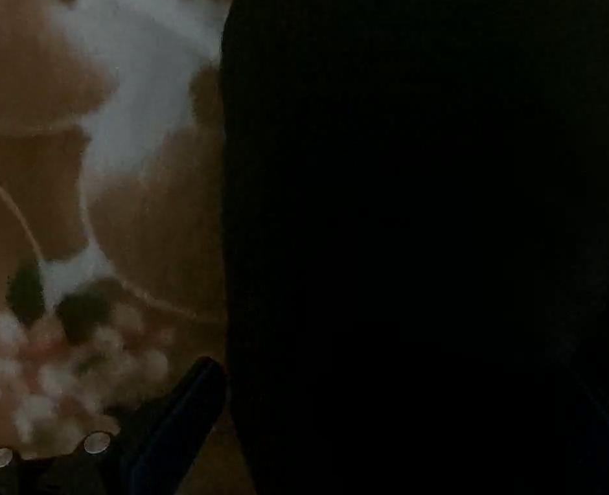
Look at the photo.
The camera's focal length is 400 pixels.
distance from camera to the point at (105, 417)? -> 3.7 inches
How distant is the point at (81, 367) from the point at (144, 433)? -> 1.2 inches
I wonder if the point at (144, 433) is further away from the camera than the point at (210, 225). -> no
From where this photo was taken, how far away is the point at (149, 283)? -> 4.3 inches
Report the depth value at the point at (219, 352). -> 4.6 inches
depth of the point at (214, 291) -> 4.7 inches
What's the 3D distance the point at (210, 225) to the point at (214, 291)? -> 0.8 inches
Estimate how far from the lens the point at (81, 367) is. -> 3.7 inches
